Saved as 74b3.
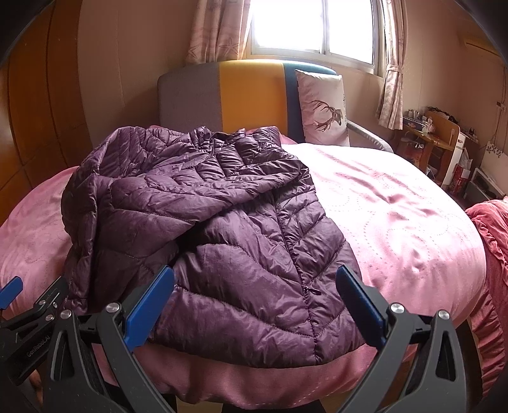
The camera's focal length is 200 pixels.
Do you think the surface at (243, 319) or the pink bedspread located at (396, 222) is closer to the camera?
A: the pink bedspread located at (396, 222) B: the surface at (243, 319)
B

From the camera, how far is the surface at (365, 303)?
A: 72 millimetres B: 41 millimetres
A

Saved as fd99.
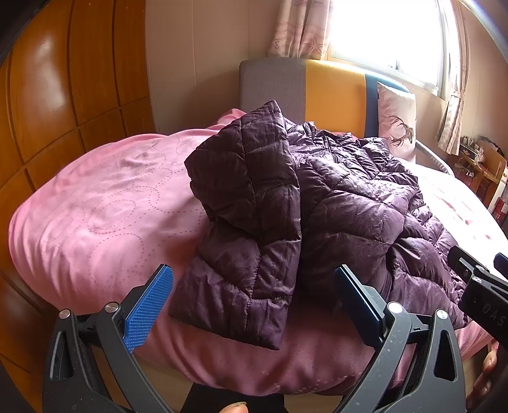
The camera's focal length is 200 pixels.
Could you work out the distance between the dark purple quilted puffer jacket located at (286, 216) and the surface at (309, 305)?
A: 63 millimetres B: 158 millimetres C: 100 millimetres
C

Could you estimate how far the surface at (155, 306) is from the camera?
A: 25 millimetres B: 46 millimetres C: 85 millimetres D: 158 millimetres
C

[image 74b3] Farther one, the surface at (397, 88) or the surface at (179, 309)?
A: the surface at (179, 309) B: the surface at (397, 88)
B

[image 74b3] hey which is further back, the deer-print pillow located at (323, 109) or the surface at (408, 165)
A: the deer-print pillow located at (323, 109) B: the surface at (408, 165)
A

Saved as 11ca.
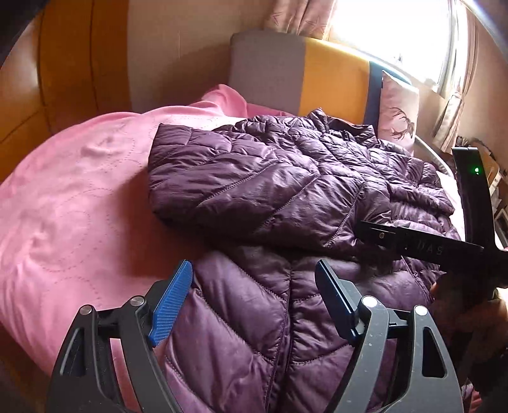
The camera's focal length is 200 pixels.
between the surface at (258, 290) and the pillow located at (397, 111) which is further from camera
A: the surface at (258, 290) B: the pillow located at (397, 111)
B

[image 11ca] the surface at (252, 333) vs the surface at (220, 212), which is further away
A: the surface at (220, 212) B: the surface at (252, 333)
A

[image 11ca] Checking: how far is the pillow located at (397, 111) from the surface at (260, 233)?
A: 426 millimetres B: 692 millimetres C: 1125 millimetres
C

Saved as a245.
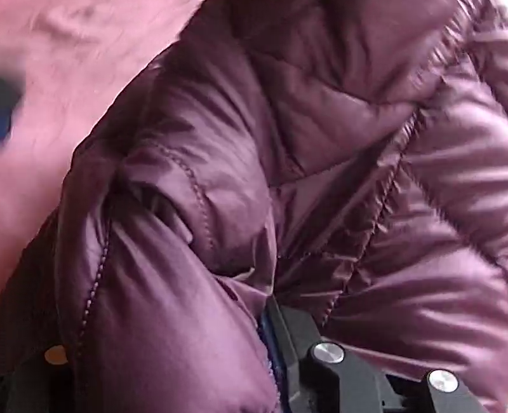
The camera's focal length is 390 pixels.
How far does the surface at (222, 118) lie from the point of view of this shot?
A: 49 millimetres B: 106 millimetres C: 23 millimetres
B

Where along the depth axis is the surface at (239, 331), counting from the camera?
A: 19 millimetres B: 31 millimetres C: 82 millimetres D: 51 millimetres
C

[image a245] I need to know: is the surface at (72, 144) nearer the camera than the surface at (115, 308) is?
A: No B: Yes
A

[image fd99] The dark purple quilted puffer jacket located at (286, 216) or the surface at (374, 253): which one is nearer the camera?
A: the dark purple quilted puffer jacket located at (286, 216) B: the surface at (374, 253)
B

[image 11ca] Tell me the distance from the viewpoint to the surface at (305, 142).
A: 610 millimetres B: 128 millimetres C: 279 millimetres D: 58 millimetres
C

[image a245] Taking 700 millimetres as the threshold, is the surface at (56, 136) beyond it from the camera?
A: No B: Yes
A

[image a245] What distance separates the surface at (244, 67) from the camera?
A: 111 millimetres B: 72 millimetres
A

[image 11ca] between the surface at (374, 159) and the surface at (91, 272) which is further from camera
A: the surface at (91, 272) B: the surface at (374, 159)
B

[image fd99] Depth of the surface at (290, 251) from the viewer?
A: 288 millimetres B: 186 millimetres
B

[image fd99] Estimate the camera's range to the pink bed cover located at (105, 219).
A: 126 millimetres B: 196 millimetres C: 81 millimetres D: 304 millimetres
D

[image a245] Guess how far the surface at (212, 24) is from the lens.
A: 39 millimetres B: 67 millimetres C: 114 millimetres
C

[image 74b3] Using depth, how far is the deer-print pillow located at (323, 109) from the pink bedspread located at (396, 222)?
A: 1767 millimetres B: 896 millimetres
B

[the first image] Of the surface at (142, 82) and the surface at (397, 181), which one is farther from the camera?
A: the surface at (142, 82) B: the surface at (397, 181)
A

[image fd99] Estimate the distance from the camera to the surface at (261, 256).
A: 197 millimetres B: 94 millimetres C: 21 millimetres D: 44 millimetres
A

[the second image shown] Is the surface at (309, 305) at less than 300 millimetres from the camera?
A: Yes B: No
A

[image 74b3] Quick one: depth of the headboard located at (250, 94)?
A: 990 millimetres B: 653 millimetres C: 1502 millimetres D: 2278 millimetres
A

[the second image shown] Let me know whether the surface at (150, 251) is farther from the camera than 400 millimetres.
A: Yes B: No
B

